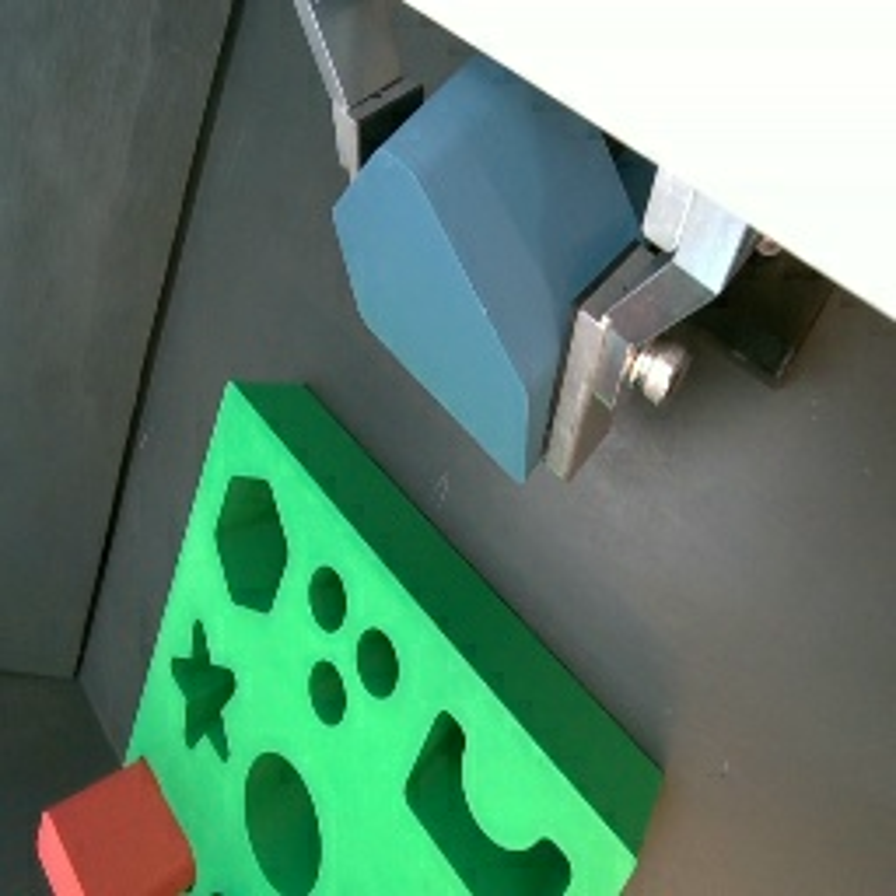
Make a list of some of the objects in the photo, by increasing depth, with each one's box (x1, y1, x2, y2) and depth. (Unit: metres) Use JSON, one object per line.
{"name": "green shape sorter board", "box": [130, 385, 662, 896], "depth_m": 0.254}
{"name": "red block", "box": [38, 760, 196, 896], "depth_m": 0.288}

